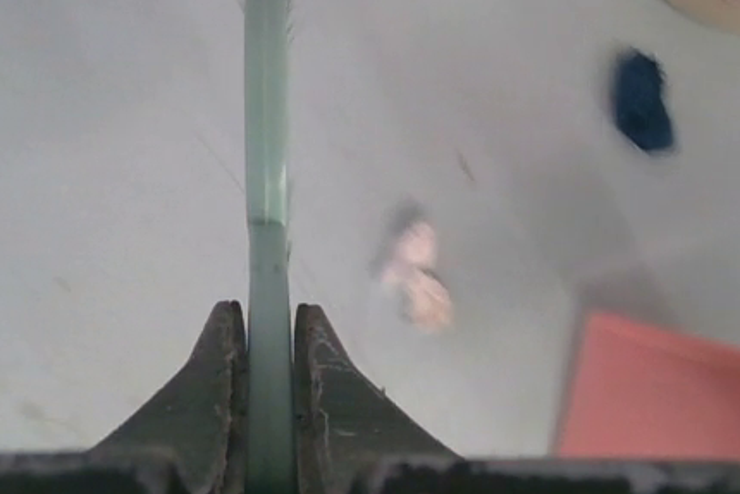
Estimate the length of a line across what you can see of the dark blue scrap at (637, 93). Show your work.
True span: about 6.3 cm
Opposite edges: (629, 53), (650, 152)
Apparent span = sqrt((650 - 629)^2 + (152 - 53)^2) = 101 px
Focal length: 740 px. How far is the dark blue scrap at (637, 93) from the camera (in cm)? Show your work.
Distance = focal length * true span / apparent span = 740 * 6.3 / 101 = 46.2 cm
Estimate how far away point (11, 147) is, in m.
0.405
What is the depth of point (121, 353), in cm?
40.7
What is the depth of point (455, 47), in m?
0.444
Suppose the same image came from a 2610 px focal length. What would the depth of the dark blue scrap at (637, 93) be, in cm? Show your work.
Distance = focal length * true span / apparent span = 2610 * 6.3 / 101 = 162.8 cm
